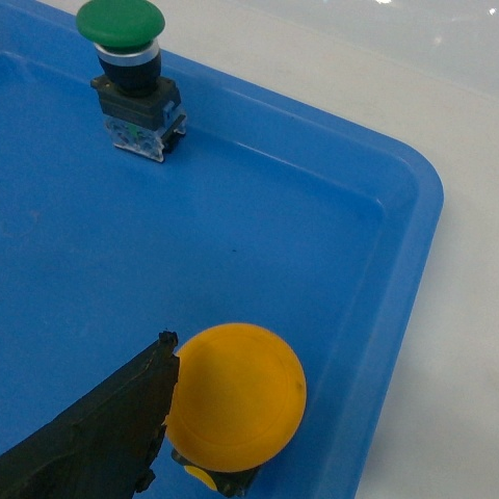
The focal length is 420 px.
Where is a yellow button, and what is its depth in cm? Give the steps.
Pixel: (238, 394)
Opposite edges: (226, 472), (250, 324)
Size in the image = √((250 - 226)² + (472 - 324)²) = 150 px
Physical size ≈ 3.7 cm
Distance = focal length × physical size / size in the image = 420 × 3.7 / 150 = 10.4 cm
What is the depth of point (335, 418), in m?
0.158
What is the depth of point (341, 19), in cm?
35.0
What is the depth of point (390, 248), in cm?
21.1
